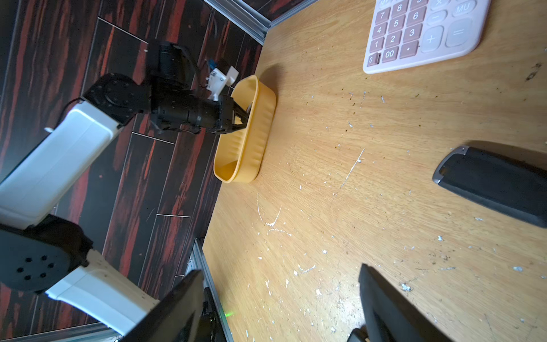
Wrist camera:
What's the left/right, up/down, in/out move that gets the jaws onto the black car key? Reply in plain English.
Travel 17.0 cm to the right, 1.4 cm up and 6.4 cm forward.
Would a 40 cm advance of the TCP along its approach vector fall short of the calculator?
no
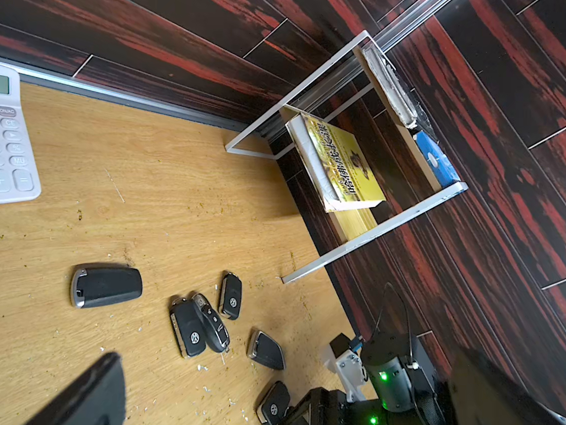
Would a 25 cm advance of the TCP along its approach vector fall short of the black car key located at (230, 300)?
yes
